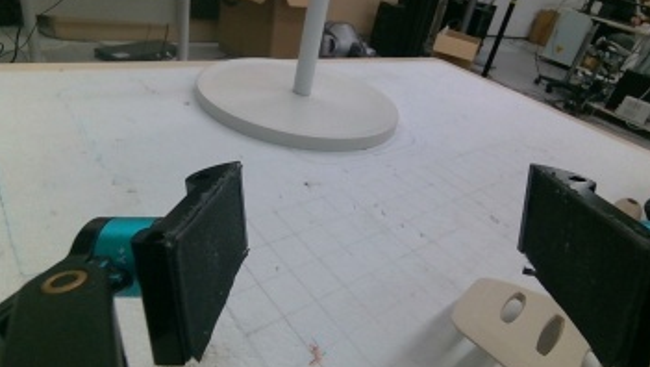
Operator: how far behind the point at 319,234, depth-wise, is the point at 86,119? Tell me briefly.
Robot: It's 2.5 in deeper.
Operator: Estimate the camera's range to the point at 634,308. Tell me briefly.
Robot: Its depth is about 2.5 in.
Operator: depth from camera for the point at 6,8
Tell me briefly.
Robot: The camera is 67.7 in from the point at 6,8.
